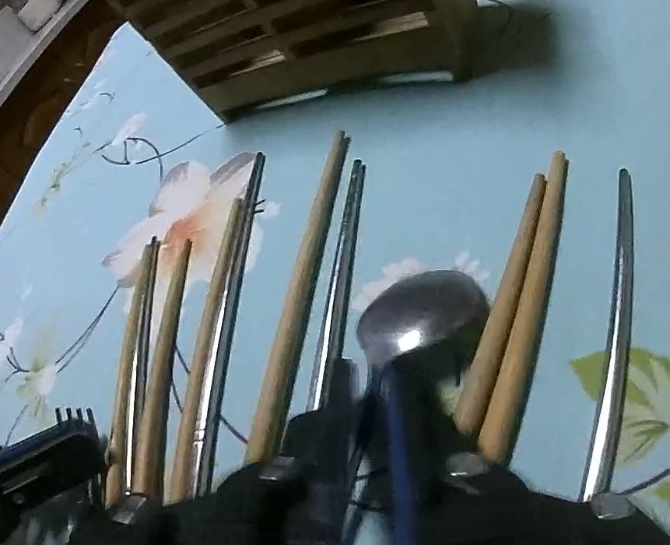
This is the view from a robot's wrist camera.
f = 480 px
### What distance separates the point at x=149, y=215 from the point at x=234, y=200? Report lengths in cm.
7.0 cm

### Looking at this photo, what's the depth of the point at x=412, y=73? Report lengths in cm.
19.3 cm

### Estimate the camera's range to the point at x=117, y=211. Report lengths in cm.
26.6 cm

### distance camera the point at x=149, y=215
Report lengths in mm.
244 mm

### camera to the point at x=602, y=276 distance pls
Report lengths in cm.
11.3 cm

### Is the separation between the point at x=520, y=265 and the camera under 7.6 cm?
no

